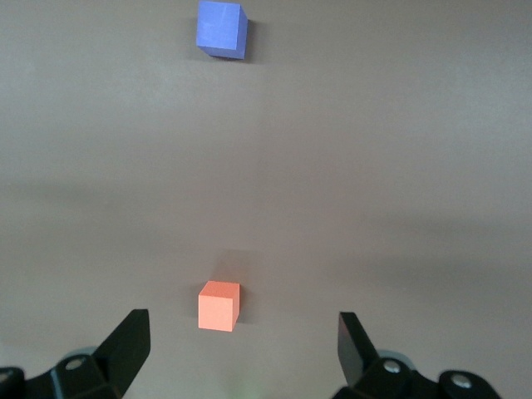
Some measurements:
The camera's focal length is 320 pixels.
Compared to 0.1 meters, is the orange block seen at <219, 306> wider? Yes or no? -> no
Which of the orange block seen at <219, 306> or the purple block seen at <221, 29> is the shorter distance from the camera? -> the purple block
